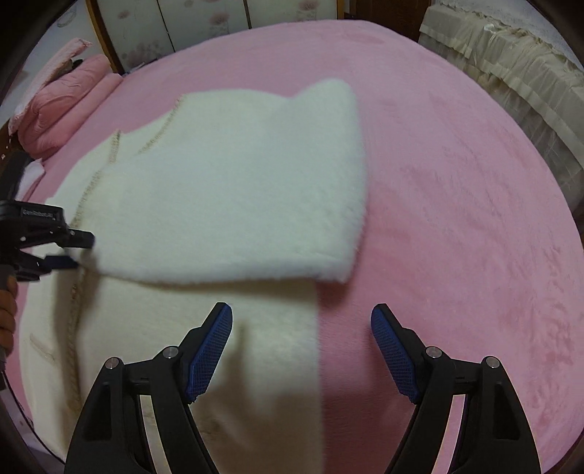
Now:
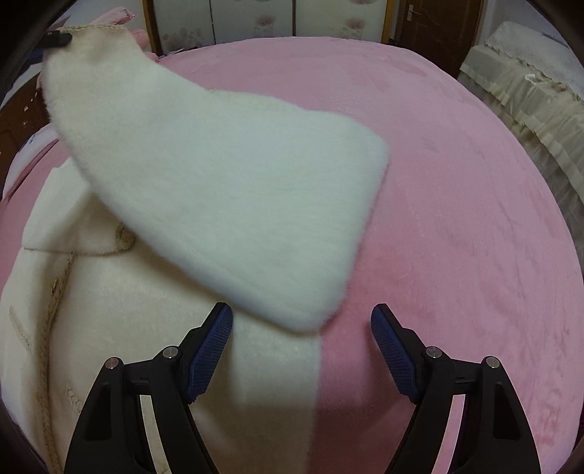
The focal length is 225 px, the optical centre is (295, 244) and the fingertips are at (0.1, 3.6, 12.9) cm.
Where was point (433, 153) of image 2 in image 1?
[405, 123]
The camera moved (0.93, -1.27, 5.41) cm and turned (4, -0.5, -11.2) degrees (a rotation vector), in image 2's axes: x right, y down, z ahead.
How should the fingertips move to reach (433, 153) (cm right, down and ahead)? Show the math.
In image 1: (405, 123)
Lens distortion: too large to triangulate
Estimated depth ≈ 17.5 cm
Right of the camera ≈ 13.4 cm
Down from the camera ≈ -8.8 cm
Offset = (right, down, depth) − fingertips = (13.4, -8.8, 17.5) − (0.1, 3.6, 12.9) = (13.3, -12.4, 4.6) cm
Between the fingers? no
